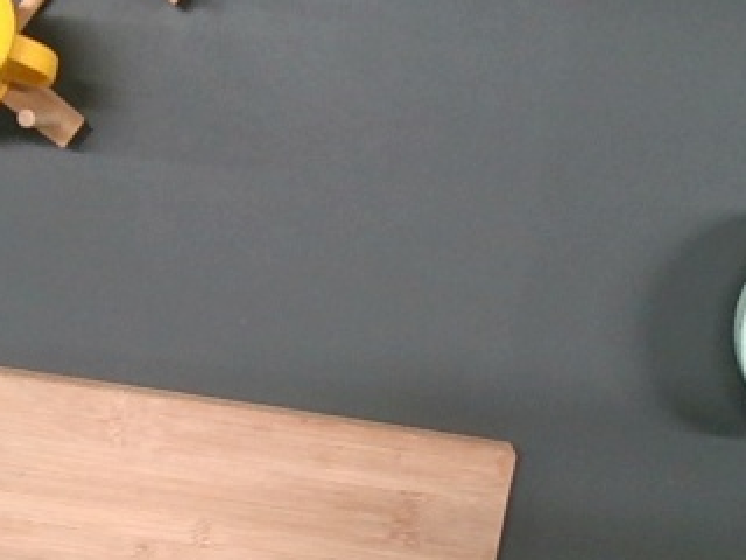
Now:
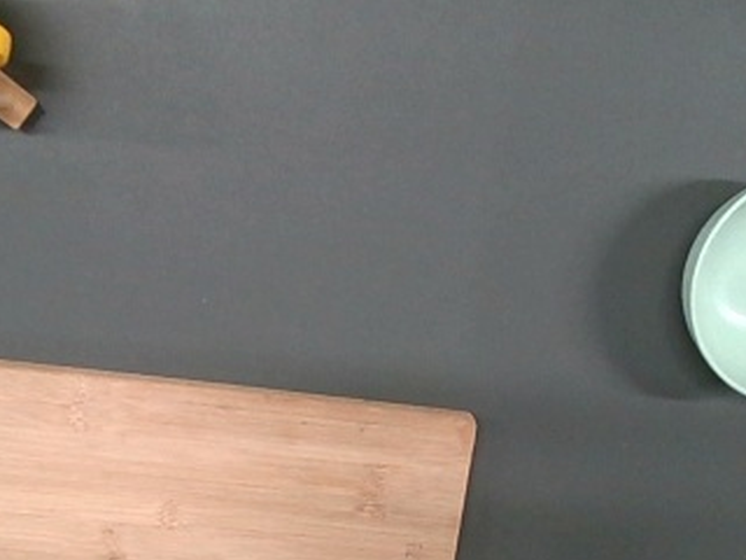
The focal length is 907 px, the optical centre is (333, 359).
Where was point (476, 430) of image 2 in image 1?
[515, 461]
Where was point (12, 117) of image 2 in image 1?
[59, 135]
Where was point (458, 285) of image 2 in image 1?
[501, 313]
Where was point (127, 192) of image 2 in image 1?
[170, 211]
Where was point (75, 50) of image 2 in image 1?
[123, 69]
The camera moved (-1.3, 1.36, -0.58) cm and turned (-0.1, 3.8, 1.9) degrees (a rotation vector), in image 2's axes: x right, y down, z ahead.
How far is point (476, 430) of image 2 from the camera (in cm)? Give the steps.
Match in image 1: (515, 461)
Lens distortion: small
With the camera's turn undone = (515, 461) rotated by (0.1, -3.8, -1.9) degrees = (456, 453)
Parallax in y = 453 − 430 = 23 px
Pixels from centre = 453 − 359 = 94 px
Depth = (focal length × move down − pixels from centre × move ahead) / parallax = (907 × 1.36 − 94 × (-0.58)) / 23 = (1233.52 − (-54.52)) / 23 = 1288.04 / 23 = 56.0 cm
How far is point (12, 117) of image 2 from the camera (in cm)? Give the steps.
Match in image 1: (59, 135)
Lens distortion: small
With the camera's turn undone = (59, 135) rotated by (0.1, -3.8, -1.9) degrees = (-16, 139)
Parallax in x = -16 − 12 = -28 px
Pixels from centre = -16 − 333 = -349 px
Depth = (focal length × move right − pixels from centre × move ahead) / parallax = (907 × (-1.3) − (-349) × (-0.58)) / (-28) = (-1179.1 − 202.42) / (-28) = -1381.52 / (-28) = 49.3 cm
